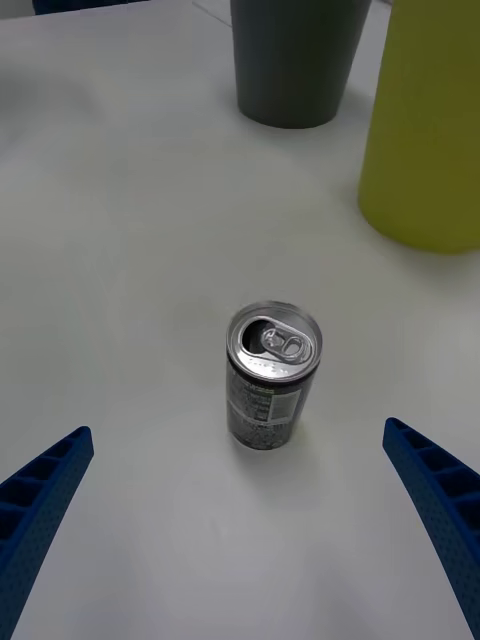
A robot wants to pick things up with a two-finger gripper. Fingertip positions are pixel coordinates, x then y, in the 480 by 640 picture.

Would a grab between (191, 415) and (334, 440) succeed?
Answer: No

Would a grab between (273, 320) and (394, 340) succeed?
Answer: No

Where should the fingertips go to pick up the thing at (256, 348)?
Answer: [[207, 354], [330, 379]]

